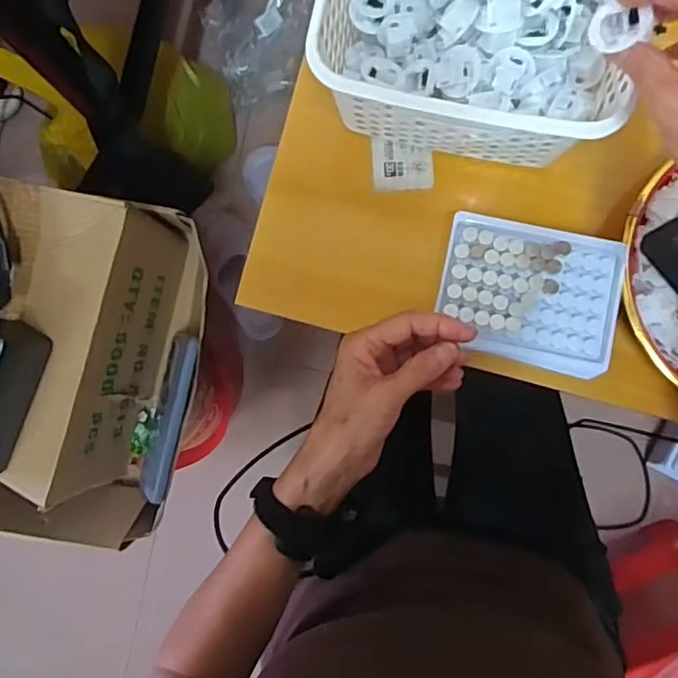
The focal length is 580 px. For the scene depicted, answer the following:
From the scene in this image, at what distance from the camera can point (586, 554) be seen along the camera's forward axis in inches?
21.39

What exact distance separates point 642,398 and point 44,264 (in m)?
0.50

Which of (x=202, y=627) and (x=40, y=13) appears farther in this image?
(x=40, y=13)

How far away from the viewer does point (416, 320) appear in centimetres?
36.6

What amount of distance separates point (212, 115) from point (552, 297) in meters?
0.71

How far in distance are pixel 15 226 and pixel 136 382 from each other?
0.593 ft

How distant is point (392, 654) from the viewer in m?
0.32

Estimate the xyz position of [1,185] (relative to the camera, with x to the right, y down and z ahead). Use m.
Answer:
(-0.290, -0.131, 0.495)

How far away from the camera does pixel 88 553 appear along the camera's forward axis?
3.602 feet

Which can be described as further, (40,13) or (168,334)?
(168,334)

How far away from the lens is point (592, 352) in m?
0.42

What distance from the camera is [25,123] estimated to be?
3.394ft

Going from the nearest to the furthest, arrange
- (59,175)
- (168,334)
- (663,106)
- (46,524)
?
(663,106), (46,524), (168,334), (59,175)

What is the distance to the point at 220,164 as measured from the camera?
96.4cm

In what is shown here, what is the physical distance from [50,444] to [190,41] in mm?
826

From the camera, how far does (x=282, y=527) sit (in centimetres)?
36.9

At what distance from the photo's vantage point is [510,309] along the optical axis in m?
0.43

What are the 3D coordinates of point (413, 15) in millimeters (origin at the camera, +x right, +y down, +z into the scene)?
(53, -228, 408)

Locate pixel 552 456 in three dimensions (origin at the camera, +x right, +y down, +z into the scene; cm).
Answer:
(21.1, 11.6, 57.5)

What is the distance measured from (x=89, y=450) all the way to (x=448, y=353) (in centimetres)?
34.9

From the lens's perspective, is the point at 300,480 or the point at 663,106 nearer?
the point at 663,106

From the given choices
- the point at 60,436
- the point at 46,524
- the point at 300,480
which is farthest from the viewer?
the point at 46,524

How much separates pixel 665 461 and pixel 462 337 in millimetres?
660
